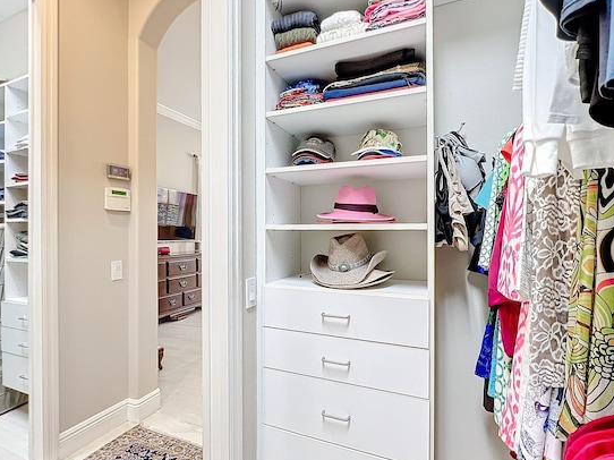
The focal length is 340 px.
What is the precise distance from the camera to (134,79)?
7.09ft

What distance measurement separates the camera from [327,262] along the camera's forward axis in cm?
147

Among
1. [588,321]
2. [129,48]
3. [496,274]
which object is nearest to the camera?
[588,321]

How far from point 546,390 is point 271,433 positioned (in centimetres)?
103

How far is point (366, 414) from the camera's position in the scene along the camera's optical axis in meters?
1.26

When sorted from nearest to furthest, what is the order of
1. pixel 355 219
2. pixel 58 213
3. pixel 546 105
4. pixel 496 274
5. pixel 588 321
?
1. pixel 546 105
2. pixel 588 321
3. pixel 496 274
4. pixel 355 219
5. pixel 58 213

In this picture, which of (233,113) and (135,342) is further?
(135,342)

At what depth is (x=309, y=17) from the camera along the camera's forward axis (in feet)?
4.60

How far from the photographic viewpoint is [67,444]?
1.79 meters

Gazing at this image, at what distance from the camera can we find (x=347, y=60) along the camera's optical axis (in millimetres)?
1419

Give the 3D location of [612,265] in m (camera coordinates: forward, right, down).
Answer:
(0.73, 0.65, 0.08)

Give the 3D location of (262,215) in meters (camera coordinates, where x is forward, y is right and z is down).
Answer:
(1.44, -0.19, -0.06)

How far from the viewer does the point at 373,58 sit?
54.3 inches

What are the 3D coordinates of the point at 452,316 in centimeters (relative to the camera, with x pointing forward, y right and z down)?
(148, 63, 38)

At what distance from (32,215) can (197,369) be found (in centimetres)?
187

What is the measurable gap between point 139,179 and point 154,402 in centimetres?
148

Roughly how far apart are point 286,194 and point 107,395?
5.46ft

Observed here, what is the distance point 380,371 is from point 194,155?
5070 millimetres

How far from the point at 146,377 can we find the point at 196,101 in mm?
4218

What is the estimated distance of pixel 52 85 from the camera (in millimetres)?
1741

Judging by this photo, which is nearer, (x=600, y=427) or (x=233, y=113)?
(x=600, y=427)

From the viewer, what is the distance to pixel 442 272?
4.89ft

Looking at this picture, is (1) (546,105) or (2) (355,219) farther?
(2) (355,219)
